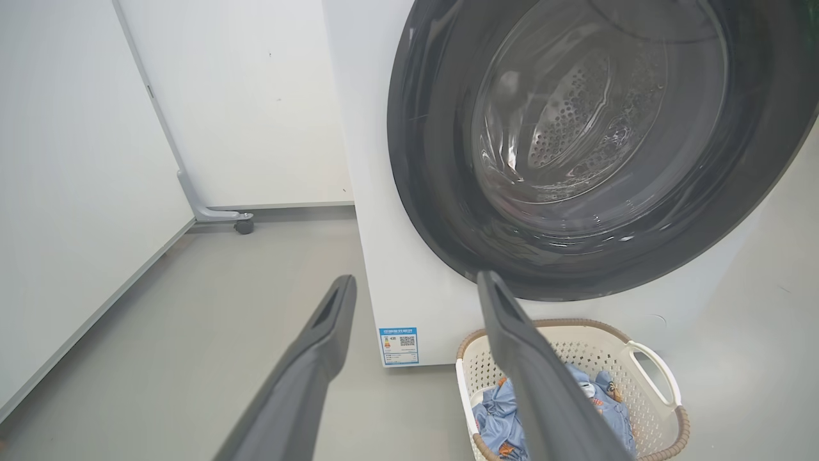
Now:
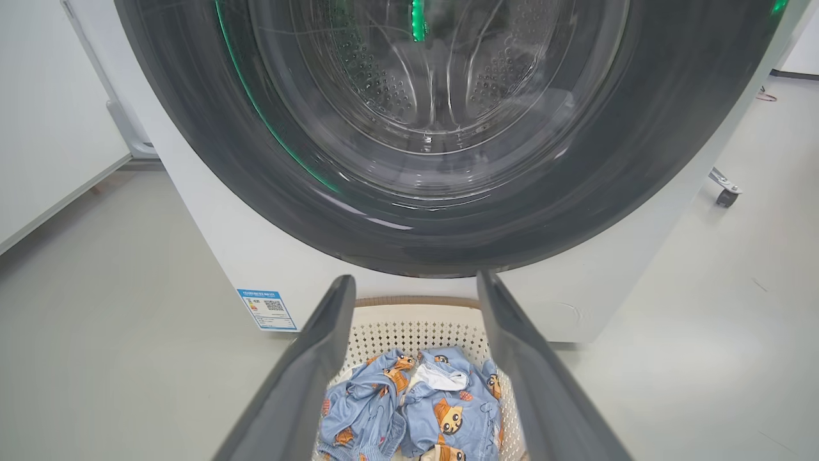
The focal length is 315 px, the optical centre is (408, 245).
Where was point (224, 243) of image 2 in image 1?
[382, 290]
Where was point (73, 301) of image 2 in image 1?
[179, 364]
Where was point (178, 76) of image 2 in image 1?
[411, 159]
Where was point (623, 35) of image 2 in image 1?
[716, 118]
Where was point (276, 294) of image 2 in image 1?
[414, 330]
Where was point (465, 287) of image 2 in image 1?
[579, 308]
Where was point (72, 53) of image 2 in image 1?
[153, 128]
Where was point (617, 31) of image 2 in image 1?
[712, 115]
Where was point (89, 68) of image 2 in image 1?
[165, 140]
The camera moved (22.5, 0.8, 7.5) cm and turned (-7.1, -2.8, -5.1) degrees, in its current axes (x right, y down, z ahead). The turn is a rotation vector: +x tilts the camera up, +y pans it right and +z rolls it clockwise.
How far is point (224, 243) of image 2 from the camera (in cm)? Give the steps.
In image 1: (382, 290)
Lens distortion: small
With the camera's turn undone = (382, 290) rotated by (7.1, 2.8, 5.1) degrees = (396, 249)
Disparity in x = 396 - 224 = 172 px
Pixels from centre = 396 - 408 = -12 px
Depth = (focal length · move right - pixels from centre · move ahead) / disparity = (315 · 22.5 - (-12) · 7.5) / 172 = (7087.5 - (-90)) / 172 = 7177.5 / 172 = 41.7 cm
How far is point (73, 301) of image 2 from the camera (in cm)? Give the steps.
In image 1: (179, 364)
Lens distortion: too large to triangulate
Depth by eye ≈ 60.6 cm
